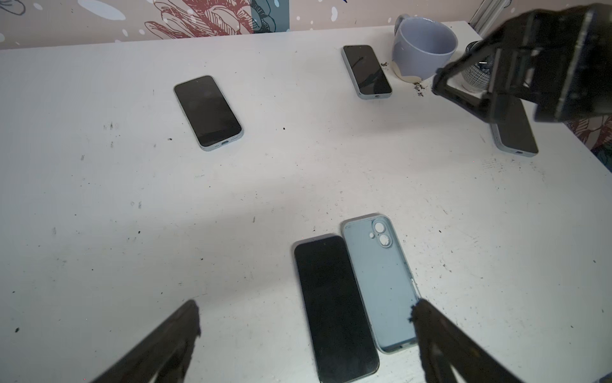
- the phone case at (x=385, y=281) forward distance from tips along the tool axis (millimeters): 140
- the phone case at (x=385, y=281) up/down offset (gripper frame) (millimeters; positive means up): -145
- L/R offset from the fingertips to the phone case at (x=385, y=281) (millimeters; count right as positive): 110
